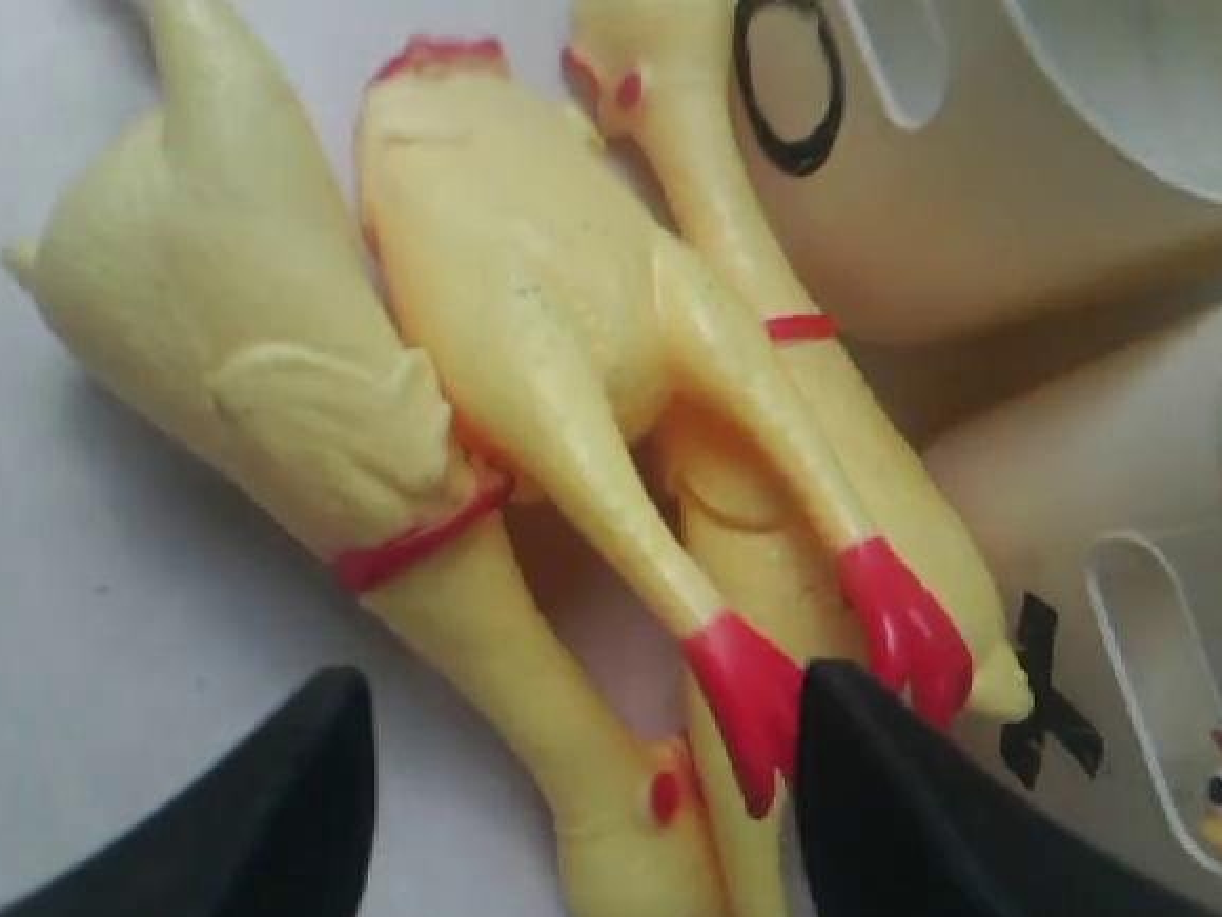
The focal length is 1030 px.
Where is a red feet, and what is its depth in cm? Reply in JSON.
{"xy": [915, 646], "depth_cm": 22.3}
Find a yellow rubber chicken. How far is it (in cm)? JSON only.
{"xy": [196, 272], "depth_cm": 21.8}
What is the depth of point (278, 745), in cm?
9.4
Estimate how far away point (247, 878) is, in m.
0.076
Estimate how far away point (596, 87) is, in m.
0.344
